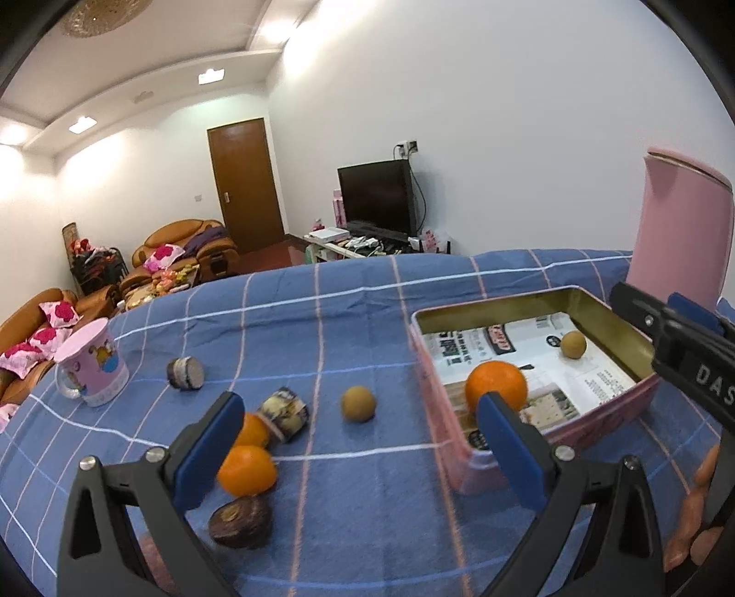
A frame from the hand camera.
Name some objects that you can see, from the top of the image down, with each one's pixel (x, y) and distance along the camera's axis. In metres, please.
brown wooden door: [240, 154]; 3.435 m
black television: [379, 194]; 1.617 m
pink floral pillow: [165, 256]; 2.718 m
brown leather sofa: [219, 258]; 2.891 m
small round brown fruit: [573, 344]; 0.206 m
orange fruit: [506, 379]; 0.167 m
newspaper: [562, 389]; 0.185 m
small round brown fruit: [359, 404]; 0.196 m
orange fruit: [254, 431]; 0.176 m
orange fruit: [245, 470]; 0.142 m
pink rectangular tin box: [468, 470]; 0.121 m
small round brown fruit: [245, 522]; 0.111 m

